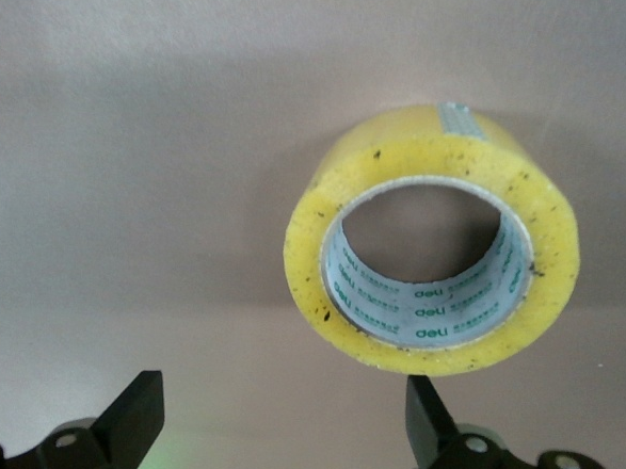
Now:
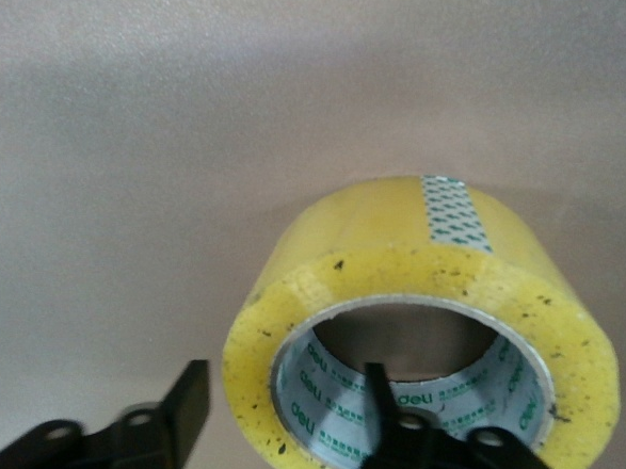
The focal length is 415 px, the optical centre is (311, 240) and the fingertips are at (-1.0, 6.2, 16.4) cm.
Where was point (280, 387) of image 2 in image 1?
[327, 265]
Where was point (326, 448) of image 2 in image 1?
[360, 319]
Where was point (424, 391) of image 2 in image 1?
[436, 287]
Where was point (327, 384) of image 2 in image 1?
[358, 279]
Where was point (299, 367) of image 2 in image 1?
[337, 259]
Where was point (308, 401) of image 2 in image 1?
[345, 285]
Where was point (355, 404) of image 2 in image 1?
[381, 295]
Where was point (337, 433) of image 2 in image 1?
[368, 311]
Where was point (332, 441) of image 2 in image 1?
[364, 315]
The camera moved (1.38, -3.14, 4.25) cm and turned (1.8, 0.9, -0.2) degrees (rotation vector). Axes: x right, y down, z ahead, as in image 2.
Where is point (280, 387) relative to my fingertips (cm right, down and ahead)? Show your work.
Same point in image 1: (327, 265)
Lens distortion: small
Corrected for the turn = (327, 265) rotated by (-1.8, -0.9, 0.2) degrees = (320, 278)
Disparity in y = 278 - 387 = -109 px
Pixels from centre = 278 - 240 = 38 px
Depth = (focal length * move down - pixels from centre * move ahead) / disparity = (415 * (-3.14) - 38 * 4.25) / (-109) = (-1303.1 - 161.5) / (-109) = -1464.6 / (-109) = 13.4 cm
Right of the camera = (x - centre x) * depth / focal length = (280 - 311) * 13.4 / 415 = -1.0 cm
Down from the camera = (y - centre y) * depth / focal length = (387 - 240) * 13.4 / 415 = 4.7 cm
Offset = (right, down, depth) - fingertips = (-1.0, 4.7, 13.4) - (-1.0, 6.2, 16.4) = (0.0, -1.5, -3.0) cm
Between the fingers? maybe
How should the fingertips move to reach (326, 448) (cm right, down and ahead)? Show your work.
Same point in image 1: (360, 319)
Lens distortion: small
Corrected for the turn = (360, 319) rotated by (-1.8, -0.9, 0.2) degrees = (353, 333)
Disparity in y = 333 - 448 = -115 px
Pixels from centre = 333 - 240 = 93 px
Depth = (focal length * move down - pixels from centre * move ahead) / disparity = (415 * (-3.14) - 93 * 4.25) / (-115) = (-1303.1 - 395.25) / (-115) = -1698.35 / (-115) = 14.8 cm
Right of the camera = (x - centre x) * depth / focal length = (326 - 311) * 14.8 / 415 = 0.5 cm
Down from the camera = (y - centre y) * depth / focal length = (448 - 240) * 14.8 / 415 = 7.4 cm
Offset = (right, down, depth) - fingertips = (0.5, 7.4, 14.8) - (-1.0, 6.2, 16.4) = (1.5, 1.2, -1.6) cm
Between the fingers? maybe
